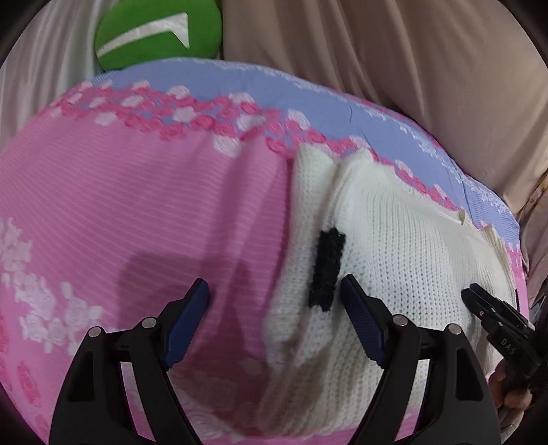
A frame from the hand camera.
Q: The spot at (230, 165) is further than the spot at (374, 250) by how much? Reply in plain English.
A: By about 5 cm.
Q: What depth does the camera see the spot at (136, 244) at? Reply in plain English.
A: Around 13 cm.
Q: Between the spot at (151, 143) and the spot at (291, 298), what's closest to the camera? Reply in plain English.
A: Closer: the spot at (291, 298)
